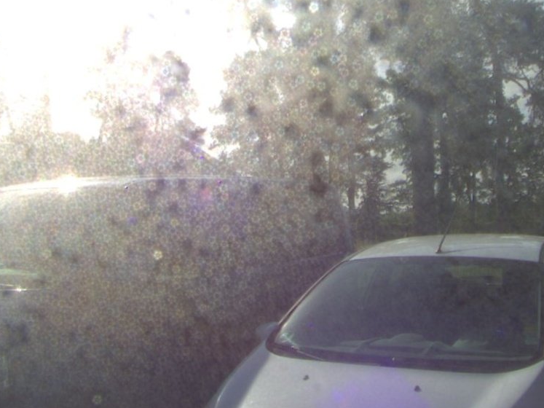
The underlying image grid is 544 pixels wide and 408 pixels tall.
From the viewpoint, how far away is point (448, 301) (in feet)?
17.0

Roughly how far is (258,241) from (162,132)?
6233 cm

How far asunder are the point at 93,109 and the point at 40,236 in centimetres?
6468

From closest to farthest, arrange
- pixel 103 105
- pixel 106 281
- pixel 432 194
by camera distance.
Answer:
pixel 106 281, pixel 432 194, pixel 103 105

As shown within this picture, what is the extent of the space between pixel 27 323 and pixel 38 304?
109 millimetres

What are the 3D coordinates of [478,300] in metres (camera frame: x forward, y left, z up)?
(5.29, -1.53, -0.69)

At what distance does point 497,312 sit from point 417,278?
94 cm

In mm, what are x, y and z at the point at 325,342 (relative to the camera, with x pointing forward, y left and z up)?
(3756, -281, -703)

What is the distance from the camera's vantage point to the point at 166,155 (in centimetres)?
5947

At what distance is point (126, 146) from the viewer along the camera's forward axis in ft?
221

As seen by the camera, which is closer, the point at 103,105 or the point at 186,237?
the point at 186,237

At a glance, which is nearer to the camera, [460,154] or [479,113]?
[479,113]

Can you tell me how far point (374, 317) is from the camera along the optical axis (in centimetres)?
489

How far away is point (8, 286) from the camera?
3780 mm

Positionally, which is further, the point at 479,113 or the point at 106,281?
the point at 479,113

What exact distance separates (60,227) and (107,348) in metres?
2.07

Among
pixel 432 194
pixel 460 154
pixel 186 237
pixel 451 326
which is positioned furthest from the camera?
pixel 460 154

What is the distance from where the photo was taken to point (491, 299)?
16.9 ft

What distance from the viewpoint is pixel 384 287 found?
4837mm

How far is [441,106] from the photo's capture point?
157ft

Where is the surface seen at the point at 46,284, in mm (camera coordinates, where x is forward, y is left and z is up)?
(3871, 1233, -424)

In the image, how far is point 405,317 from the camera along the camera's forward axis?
470cm

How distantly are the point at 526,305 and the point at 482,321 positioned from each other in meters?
0.32
